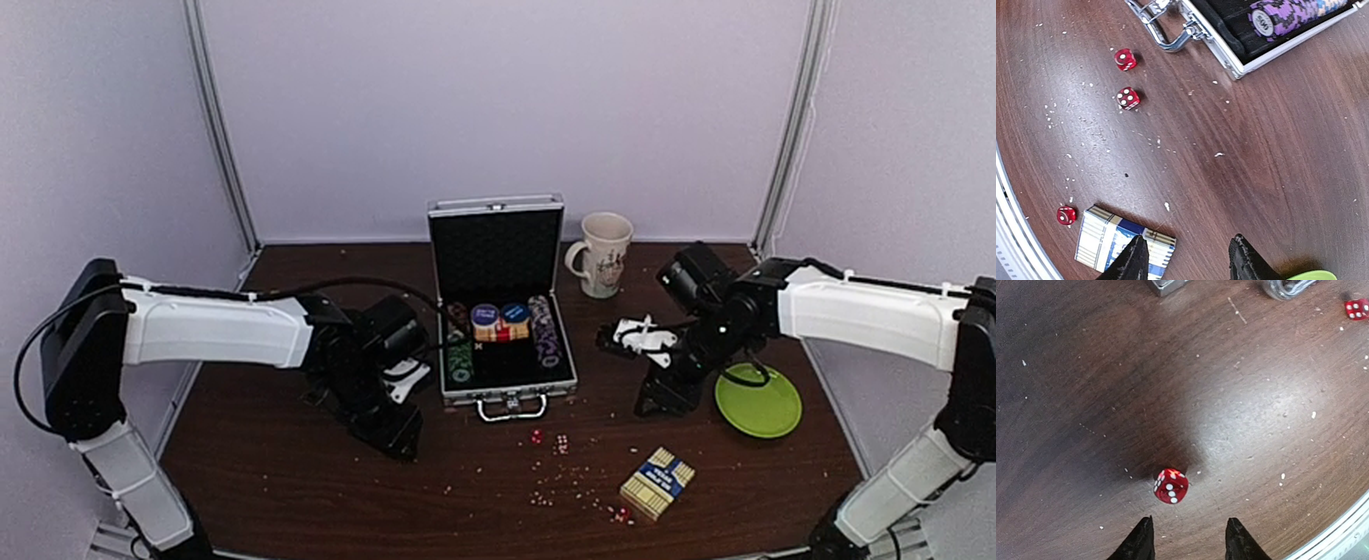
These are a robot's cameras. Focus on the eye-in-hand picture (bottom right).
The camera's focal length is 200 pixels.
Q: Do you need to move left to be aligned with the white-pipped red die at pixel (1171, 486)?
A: Yes
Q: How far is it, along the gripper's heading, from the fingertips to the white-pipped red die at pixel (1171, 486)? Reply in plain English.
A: 0.018 metres forward.
